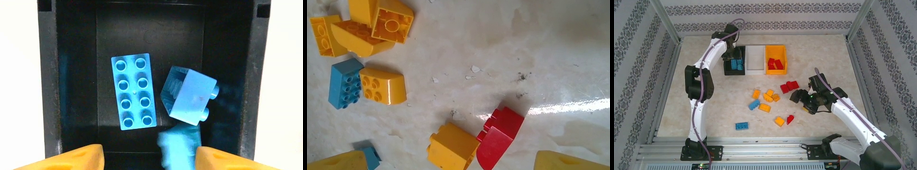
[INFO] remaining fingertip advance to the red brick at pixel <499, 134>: 6.3 centimetres
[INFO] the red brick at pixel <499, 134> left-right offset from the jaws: right 3.8 centimetres
